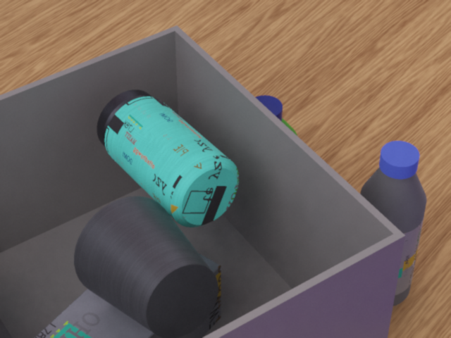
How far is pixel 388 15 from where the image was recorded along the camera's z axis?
121.9 centimetres

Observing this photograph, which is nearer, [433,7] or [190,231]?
[190,231]

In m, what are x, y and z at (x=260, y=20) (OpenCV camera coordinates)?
(0.040, -0.170, 1.212)

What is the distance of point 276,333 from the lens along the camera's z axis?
0.72 meters

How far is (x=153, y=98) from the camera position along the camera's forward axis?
0.87 metres

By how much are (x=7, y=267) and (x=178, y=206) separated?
0.22 m

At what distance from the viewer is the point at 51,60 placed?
45.59 inches

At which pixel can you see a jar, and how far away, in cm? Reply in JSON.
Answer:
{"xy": [168, 158], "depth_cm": 80.7}

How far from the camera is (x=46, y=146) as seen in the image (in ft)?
2.98

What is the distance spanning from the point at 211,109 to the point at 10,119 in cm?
17.2

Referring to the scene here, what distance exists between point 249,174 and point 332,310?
7.61 inches

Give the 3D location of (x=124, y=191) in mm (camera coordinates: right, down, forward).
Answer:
(-96, 22, 1001)

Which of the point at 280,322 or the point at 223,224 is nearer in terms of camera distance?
the point at 280,322

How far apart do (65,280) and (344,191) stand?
0.29 metres

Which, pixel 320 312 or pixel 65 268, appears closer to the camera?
pixel 320 312

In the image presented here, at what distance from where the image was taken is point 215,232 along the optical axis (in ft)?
3.18

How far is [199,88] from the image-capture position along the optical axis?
0.92m

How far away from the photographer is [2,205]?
91.8 centimetres
